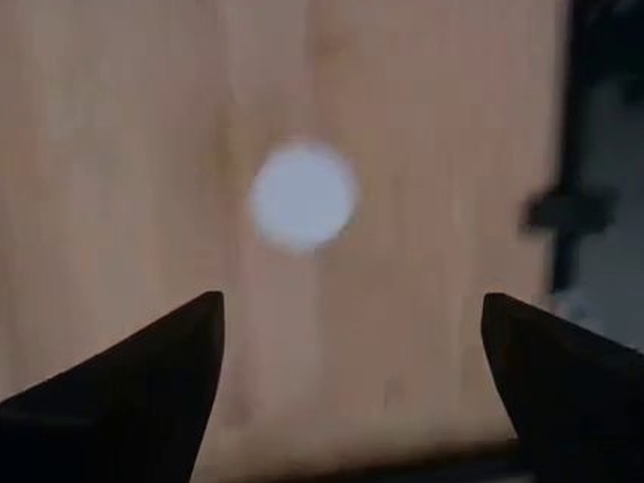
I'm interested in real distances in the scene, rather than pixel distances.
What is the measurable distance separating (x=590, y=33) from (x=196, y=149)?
0.24 m

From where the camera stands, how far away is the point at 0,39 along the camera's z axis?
0.24 m

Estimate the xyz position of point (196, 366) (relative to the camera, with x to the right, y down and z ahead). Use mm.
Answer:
(-22, 22, 86)

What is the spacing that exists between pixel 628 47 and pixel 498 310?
0.28m

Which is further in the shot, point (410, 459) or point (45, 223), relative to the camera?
point (410, 459)

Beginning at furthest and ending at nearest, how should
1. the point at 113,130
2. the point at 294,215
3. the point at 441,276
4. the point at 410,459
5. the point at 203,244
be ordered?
the point at 410,459 → the point at 441,276 → the point at 203,244 → the point at 113,130 → the point at 294,215

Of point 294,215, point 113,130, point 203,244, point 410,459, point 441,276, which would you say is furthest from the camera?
point 410,459

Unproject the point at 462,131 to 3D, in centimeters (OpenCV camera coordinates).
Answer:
(8.4, -6.6, 29.1)

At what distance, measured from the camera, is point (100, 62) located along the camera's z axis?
0.811 ft

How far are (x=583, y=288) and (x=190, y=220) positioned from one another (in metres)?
0.26

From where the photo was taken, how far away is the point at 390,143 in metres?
0.28

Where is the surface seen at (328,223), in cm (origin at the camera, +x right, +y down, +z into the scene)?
(0.3, -0.8, 22.3)

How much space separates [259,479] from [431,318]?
0.518 feet

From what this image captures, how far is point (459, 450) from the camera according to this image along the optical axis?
1.147ft

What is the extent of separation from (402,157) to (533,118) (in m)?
0.09

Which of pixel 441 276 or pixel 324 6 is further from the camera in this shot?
pixel 441 276

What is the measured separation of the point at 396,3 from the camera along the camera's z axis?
0.871ft

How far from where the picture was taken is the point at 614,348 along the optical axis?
0.262ft

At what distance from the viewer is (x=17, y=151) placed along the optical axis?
25.1 centimetres

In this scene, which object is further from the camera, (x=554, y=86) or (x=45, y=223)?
(x=554, y=86)

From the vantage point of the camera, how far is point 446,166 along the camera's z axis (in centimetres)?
29.4

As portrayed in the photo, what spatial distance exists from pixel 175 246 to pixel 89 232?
47mm

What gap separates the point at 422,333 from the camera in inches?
12.63
